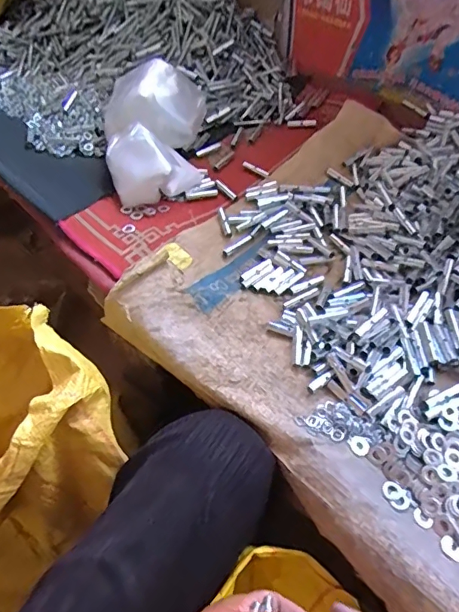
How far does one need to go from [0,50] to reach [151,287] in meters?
0.602

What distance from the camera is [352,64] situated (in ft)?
2.417

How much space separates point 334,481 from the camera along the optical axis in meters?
0.405

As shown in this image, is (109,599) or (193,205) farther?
(193,205)

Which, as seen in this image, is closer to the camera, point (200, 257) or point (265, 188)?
point (200, 257)

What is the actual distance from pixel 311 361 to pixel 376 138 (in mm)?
366

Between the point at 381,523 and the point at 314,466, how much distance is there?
6.8cm

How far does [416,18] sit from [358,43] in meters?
0.100

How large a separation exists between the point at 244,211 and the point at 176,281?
14.7 centimetres

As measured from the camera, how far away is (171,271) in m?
0.531

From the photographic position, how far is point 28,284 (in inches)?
42.12

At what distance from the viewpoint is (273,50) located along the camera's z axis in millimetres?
798

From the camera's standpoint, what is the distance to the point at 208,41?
2.465 ft

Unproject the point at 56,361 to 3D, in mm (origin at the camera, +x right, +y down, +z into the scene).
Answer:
(-157, 50, 429)

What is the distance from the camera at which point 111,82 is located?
72.7 cm

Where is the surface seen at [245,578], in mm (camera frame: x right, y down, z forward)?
(15, 256, 442)

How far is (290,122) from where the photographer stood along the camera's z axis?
0.710 metres

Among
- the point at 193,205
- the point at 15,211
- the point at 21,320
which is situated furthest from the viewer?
the point at 15,211

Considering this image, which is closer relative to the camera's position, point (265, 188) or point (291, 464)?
point (291, 464)

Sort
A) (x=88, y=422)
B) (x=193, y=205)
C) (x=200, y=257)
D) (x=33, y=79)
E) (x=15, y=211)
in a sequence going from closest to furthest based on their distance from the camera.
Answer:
(x=88, y=422), (x=200, y=257), (x=193, y=205), (x=33, y=79), (x=15, y=211)

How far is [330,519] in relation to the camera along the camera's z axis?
0.400 meters

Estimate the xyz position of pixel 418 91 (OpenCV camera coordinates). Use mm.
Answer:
(274, -311, 685)

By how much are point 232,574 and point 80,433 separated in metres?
0.184
